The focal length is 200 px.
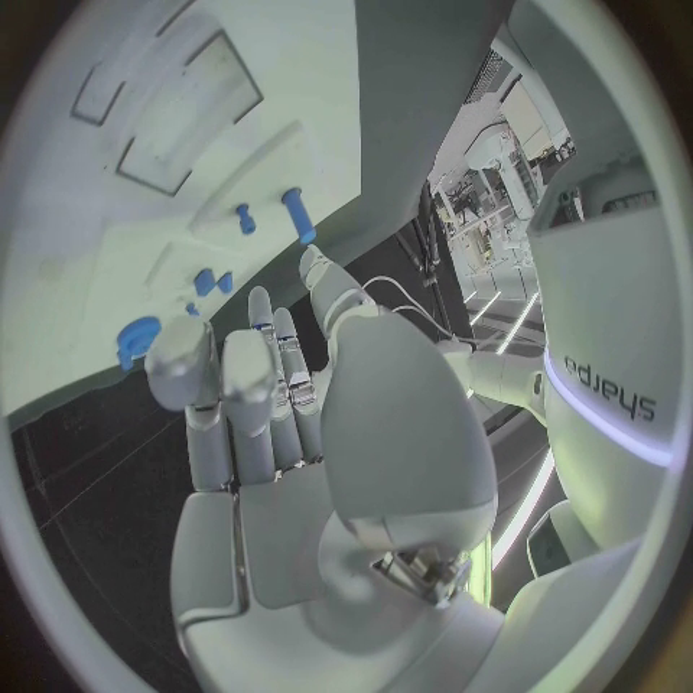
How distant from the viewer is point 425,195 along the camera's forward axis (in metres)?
0.53

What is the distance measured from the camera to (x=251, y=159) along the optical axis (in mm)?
104

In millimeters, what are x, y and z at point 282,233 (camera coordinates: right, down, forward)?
(-72, -113, 224)

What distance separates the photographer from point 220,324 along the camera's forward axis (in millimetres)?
381

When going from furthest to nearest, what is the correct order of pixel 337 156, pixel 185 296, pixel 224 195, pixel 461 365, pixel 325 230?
pixel 461 365, pixel 325 230, pixel 185 296, pixel 337 156, pixel 224 195

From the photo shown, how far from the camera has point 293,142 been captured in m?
0.11

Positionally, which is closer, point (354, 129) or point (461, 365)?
point (354, 129)

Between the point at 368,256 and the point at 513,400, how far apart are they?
55.8 centimetres

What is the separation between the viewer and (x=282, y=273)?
37.1 centimetres

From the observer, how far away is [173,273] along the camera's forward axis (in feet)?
0.47

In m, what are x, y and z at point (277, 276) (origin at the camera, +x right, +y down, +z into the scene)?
(-0.121, -0.109, 0.365)

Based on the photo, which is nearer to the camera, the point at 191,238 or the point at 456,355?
the point at 191,238

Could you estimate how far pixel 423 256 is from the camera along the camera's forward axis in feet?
2.18

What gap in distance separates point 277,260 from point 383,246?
0.47 m

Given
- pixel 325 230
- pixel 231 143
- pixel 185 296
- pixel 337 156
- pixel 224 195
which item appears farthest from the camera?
pixel 325 230

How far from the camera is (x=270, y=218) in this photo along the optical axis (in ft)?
0.59

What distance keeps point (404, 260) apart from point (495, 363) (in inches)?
17.30

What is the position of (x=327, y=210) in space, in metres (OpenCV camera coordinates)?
(-0.017, -0.146, 0.239)

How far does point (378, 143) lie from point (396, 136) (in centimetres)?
2.3

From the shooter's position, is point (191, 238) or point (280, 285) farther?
point (280, 285)

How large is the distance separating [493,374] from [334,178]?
16.87 inches

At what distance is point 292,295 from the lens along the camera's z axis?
0.59 metres

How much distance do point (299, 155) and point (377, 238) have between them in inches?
19.50
